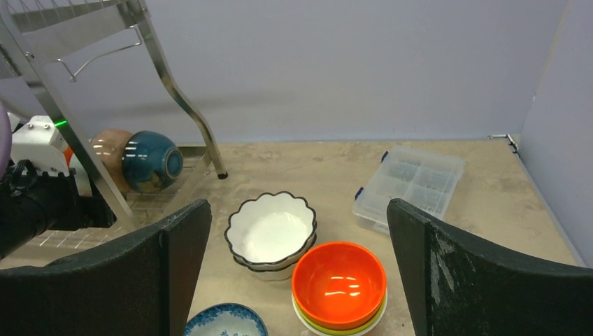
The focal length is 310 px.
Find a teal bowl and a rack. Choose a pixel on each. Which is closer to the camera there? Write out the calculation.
Teal bowl: pixel (153, 159), depth ≈ 54.9 cm
Rack: pixel (48, 27), depth ≈ 30.8 cm
Compare the depths: 30.8 < 54.9
Closer: rack
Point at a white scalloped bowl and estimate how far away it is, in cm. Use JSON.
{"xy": [273, 224], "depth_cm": 51.2}
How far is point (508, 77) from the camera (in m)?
0.609
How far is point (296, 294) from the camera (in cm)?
35.3
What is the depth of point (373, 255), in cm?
37.6
